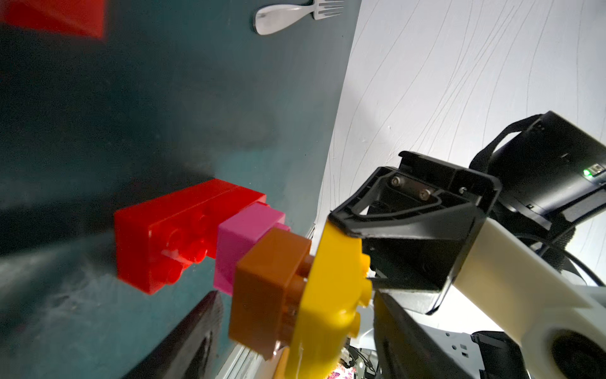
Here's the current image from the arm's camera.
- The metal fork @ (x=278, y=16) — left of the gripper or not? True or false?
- true
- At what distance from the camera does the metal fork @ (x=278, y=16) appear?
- 167 mm
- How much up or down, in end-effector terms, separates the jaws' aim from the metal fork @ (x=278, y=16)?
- up 122 mm
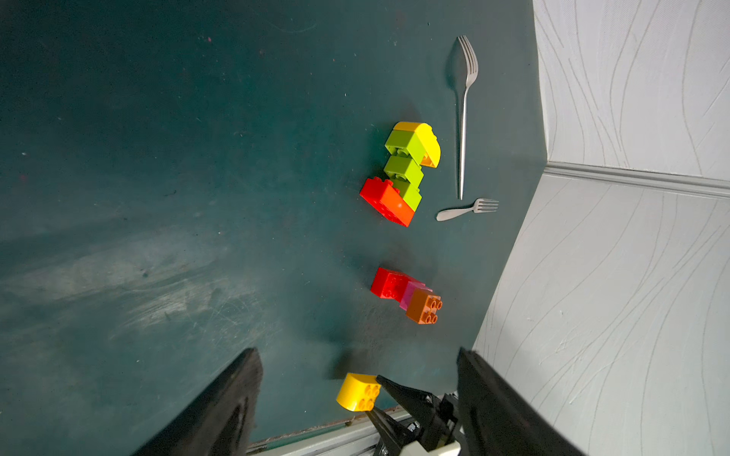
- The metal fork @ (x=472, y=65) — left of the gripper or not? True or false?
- false
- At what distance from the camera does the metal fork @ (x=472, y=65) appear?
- 336 mm
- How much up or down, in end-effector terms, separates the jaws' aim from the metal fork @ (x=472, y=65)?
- up 106 mm
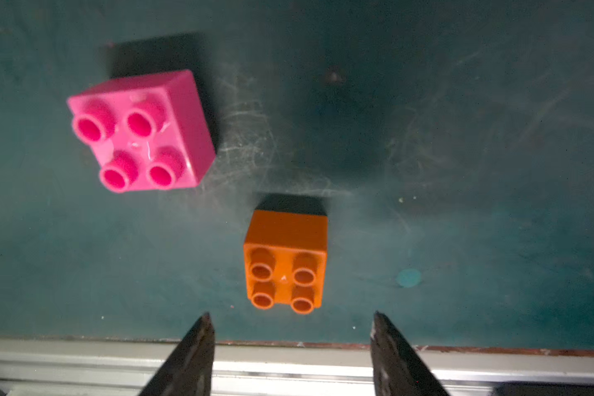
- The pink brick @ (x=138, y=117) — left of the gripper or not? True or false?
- true
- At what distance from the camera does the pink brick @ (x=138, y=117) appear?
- 84 mm
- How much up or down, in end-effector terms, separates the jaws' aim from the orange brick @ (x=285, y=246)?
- up 18 mm
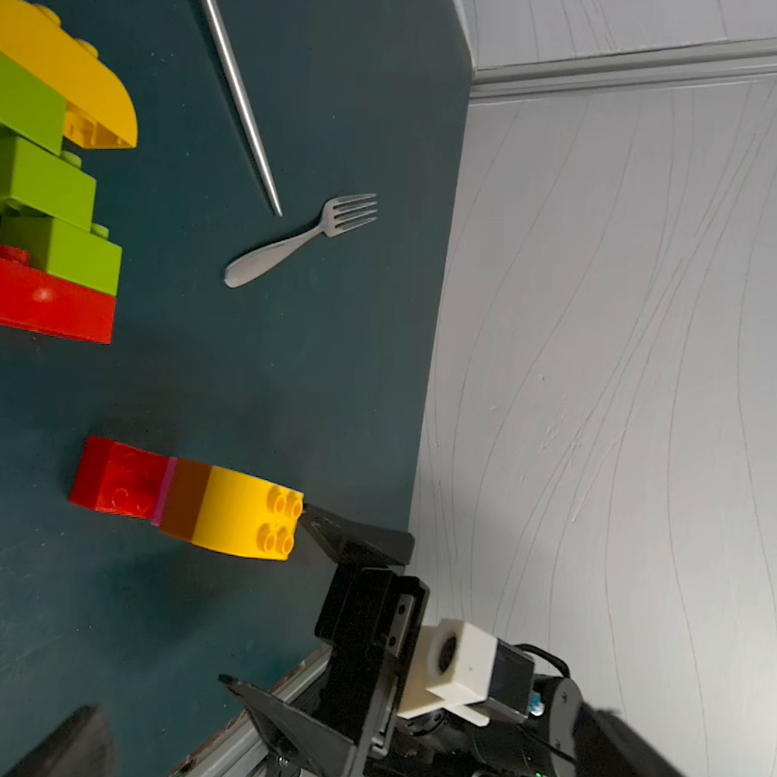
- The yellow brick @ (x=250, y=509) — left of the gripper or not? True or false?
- true
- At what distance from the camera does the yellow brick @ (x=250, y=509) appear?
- 231 mm
